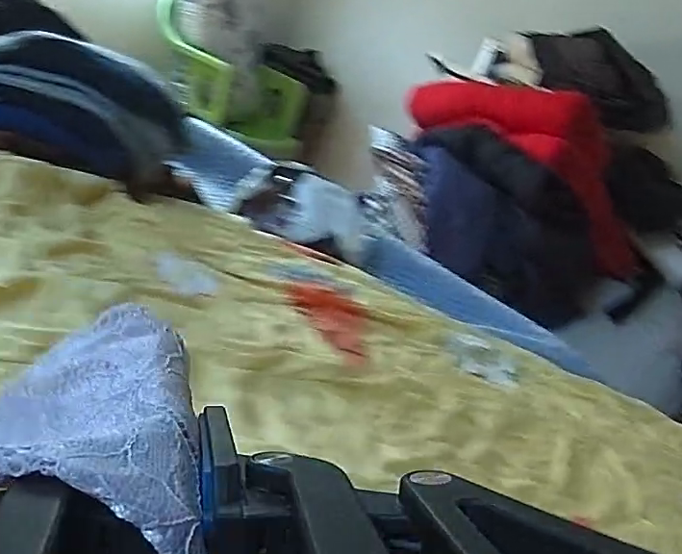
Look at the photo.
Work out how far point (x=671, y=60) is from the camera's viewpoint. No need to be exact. Around 2.1 meters
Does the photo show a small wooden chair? No
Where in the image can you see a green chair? (x=286, y=106)
